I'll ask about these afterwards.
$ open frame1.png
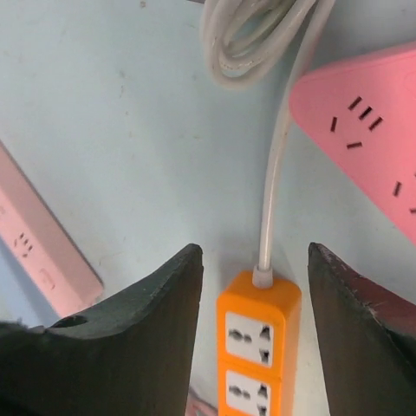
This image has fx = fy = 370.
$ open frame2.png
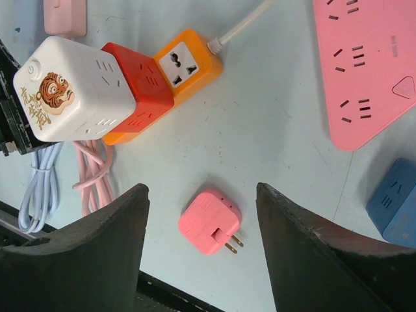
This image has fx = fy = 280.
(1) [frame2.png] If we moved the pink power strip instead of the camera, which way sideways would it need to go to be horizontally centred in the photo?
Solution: Left.
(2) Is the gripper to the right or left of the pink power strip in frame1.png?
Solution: Right.
